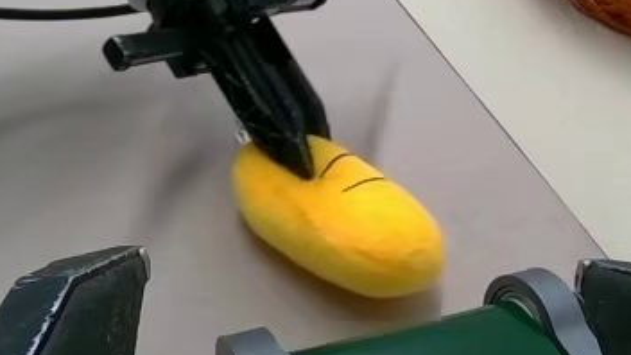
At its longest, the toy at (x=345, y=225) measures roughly 100 mm.
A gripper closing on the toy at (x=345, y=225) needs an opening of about 51 mm.
